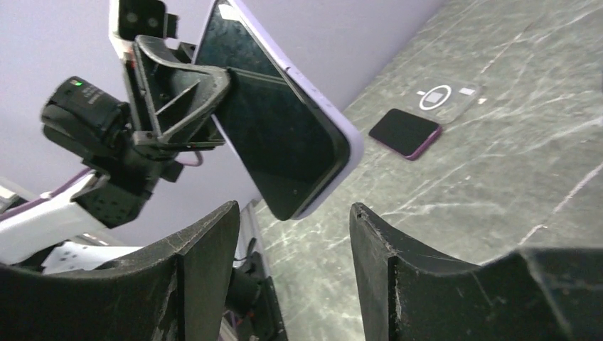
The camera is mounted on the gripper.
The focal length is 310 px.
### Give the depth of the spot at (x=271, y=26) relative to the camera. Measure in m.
0.653 metres.

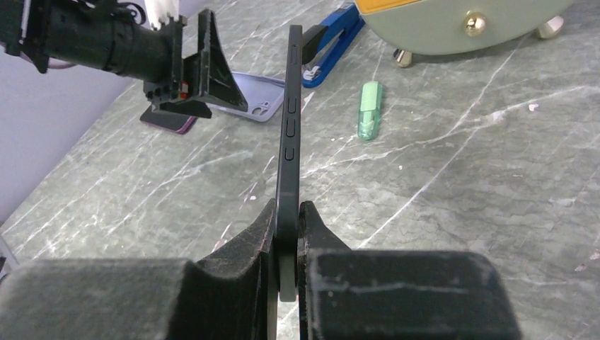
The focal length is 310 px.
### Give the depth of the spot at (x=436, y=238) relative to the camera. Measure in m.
0.273 metres.

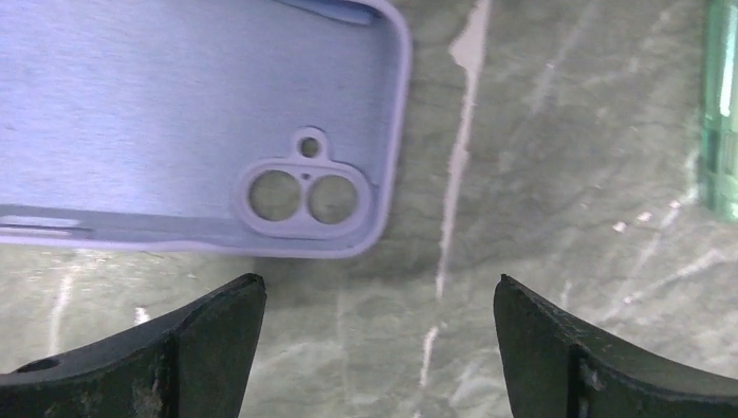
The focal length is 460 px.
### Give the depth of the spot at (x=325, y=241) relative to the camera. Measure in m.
0.153 metres.

